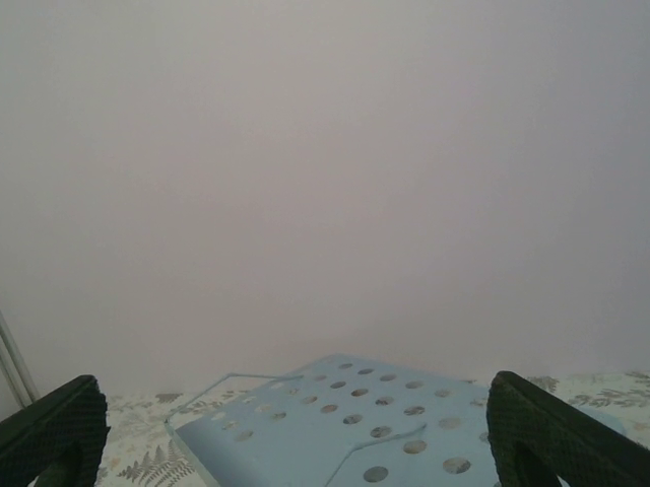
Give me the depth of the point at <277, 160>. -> Estimated at 60.9cm.
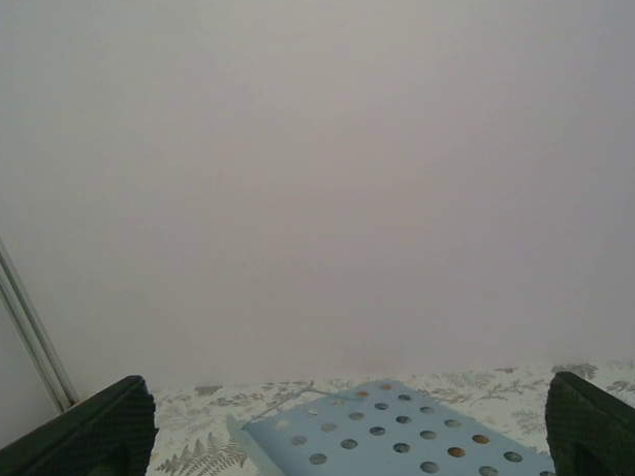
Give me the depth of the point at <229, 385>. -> Estimated at 80.7cm.
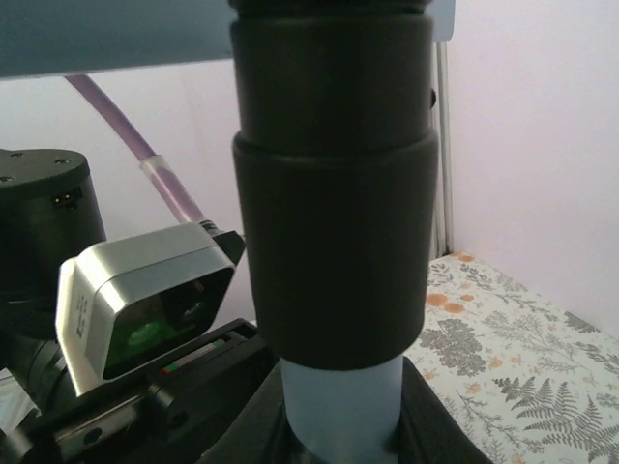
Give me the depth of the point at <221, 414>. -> Estimated at 17.5cm.
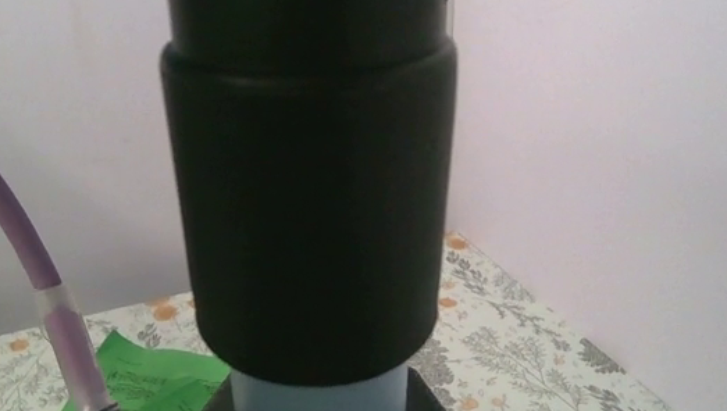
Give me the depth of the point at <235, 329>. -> Estimated at 6.5cm.
